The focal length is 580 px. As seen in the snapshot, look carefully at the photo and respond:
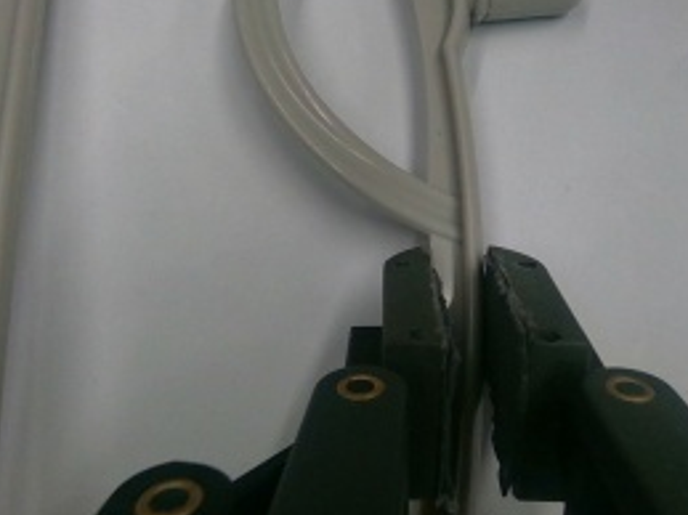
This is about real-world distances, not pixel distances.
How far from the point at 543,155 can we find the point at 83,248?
0.329ft

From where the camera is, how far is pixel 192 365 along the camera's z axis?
0.113 m

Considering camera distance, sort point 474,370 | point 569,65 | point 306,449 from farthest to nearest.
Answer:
point 569,65, point 474,370, point 306,449

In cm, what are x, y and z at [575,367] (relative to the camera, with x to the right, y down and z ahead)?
(2.9, 1.4, 7.0)

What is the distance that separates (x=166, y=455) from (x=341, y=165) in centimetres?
5.6

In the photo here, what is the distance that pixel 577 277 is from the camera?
11.3cm

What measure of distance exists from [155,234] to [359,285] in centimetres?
5.1

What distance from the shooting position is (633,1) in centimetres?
13.9

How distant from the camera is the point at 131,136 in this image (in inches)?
5.34

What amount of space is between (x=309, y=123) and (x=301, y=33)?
0.120 feet

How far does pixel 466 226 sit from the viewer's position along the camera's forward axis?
9.6 centimetres

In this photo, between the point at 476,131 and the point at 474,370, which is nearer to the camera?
the point at 474,370

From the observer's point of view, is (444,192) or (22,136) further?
(22,136)

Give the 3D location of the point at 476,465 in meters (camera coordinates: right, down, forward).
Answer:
(0.020, 0.031, 0.083)

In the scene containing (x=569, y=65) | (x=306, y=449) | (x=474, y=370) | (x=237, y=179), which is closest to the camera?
(x=306, y=449)

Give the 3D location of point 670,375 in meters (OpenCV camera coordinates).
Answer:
(0.062, 0.023, 0.103)

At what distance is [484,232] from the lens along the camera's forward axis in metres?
0.099

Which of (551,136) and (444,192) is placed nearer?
(444,192)

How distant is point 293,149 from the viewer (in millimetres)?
112

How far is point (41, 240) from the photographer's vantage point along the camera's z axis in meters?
0.116

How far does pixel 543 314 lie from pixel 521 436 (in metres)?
0.016

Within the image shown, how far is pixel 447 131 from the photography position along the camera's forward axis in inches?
4.25

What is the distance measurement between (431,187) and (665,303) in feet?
0.178
